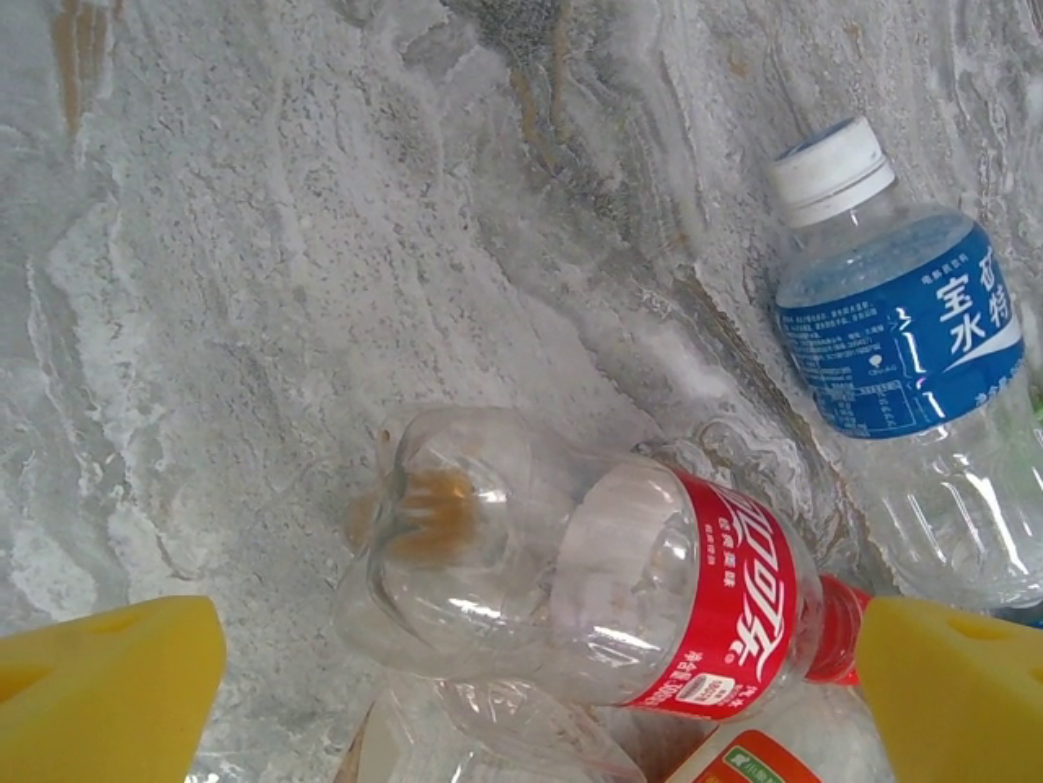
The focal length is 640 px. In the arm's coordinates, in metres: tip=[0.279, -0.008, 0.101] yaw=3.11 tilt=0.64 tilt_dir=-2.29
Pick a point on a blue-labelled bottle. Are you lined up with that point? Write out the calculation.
Blue-labelled bottle: at (900, 330)
Going straight down, the gripper lands at: (458, 575)
Gap right in the picture ≈ 0.128 m
Gap up in the picture ≈ 0.055 m
Picture right, in the arm's axes = (cos(yaw), sin(yaw)) = (cos(3.11), sin(3.11)) = (-1.000, 0.032)
Picture up, in the arm's axes = (-sin(yaw), cos(yaw)) = (-0.032, -1.000)
Move = gap right × picture right + gap up × picture up = 0.128 × (-1.000, 0.032) + 0.055 × (-0.032, -1.000) = (-0.130, -0.051) m
New position = tip + move = (0.279, -0.008) + (-0.130, -0.051) = (0.149, -0.059) m
Distance to move = √((-0.130)² + (-0.051)²) = 0.140 m
Lined up (within 0.02 m)? 0.140 ≥ 0.02, so no
